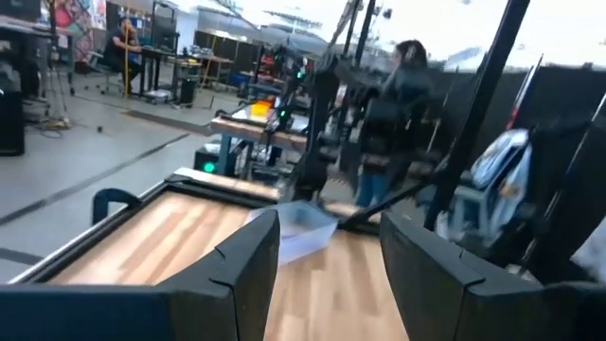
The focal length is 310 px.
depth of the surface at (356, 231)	85 cm.
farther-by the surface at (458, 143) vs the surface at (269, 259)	67 cm.
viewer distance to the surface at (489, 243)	92 cm.
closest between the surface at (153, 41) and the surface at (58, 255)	The surface at (58, 255).
